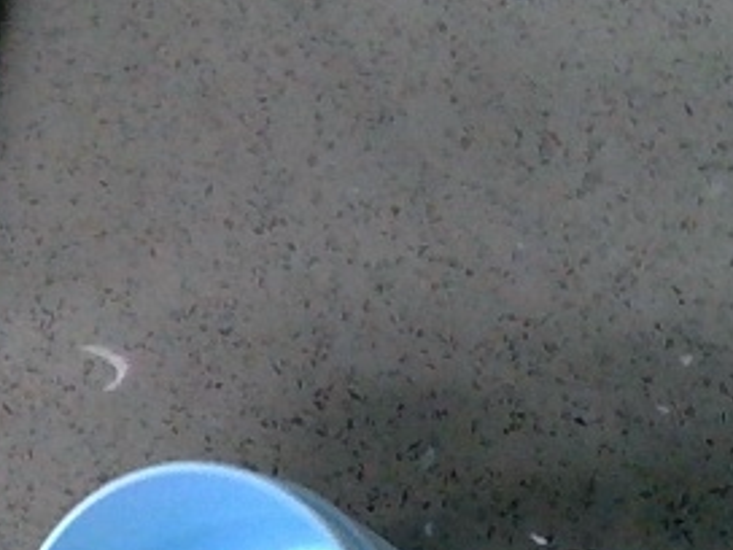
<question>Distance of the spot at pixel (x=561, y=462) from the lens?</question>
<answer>Around 270 mm</answer>
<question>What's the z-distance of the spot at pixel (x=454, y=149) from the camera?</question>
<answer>Around 298 mm</answer>
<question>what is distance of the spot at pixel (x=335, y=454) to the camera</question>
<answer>Around 285 mm</answer>
